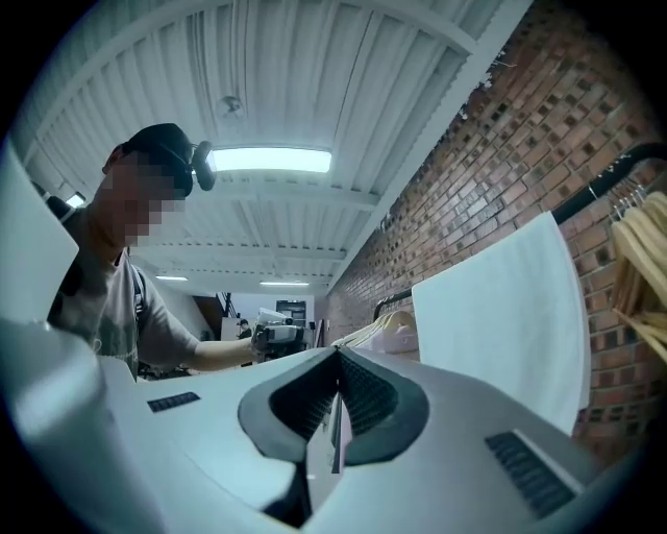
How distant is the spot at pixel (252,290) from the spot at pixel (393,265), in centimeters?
Approximately 410.6 centimeters.
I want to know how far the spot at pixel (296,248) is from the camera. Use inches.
Approximately 115.7 inches.
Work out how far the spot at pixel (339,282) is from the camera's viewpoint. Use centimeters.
Approximately 326.0 centimeters.
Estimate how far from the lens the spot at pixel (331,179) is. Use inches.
Approximately 61.8 inches.
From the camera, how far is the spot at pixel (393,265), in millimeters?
Approximately 1336 millimeters.
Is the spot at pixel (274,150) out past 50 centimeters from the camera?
Yes.
